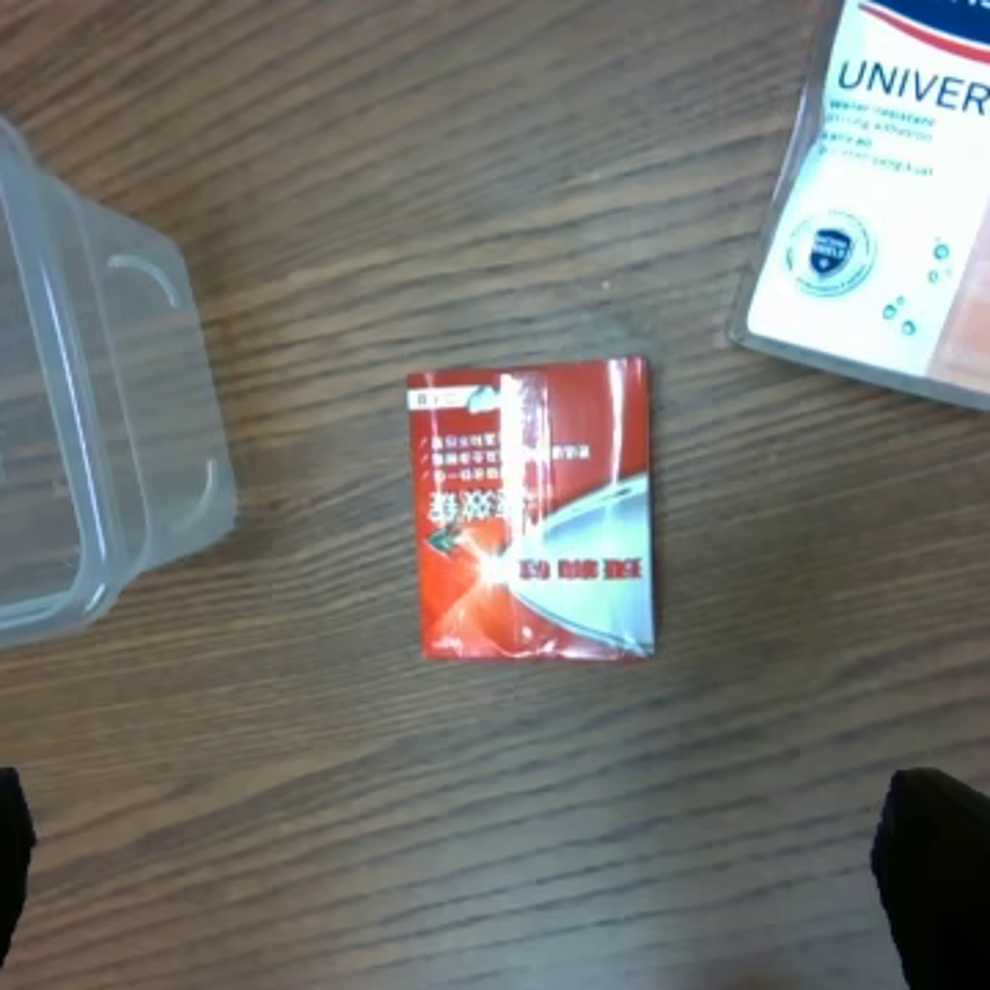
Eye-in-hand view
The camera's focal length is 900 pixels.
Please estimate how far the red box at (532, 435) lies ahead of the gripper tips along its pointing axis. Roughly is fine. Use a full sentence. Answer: The remaining forward travel before the fingers are even with the red box at (532, 435) is 17 cm.
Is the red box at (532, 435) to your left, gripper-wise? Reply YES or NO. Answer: NO.
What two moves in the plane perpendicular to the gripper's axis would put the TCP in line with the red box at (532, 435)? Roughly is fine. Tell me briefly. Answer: Shift 3 cm right and 2 cm down.
